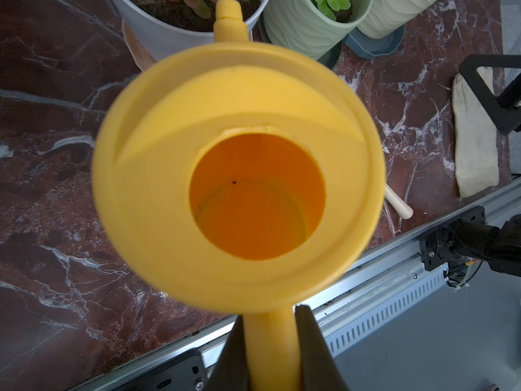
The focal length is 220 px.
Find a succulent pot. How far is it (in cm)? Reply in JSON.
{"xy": [299, 28], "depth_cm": 24.3}
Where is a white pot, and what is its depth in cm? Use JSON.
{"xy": [164, 39], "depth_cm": 16.3}
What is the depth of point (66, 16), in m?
0.220
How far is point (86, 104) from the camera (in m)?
0.229
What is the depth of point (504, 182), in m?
0.537
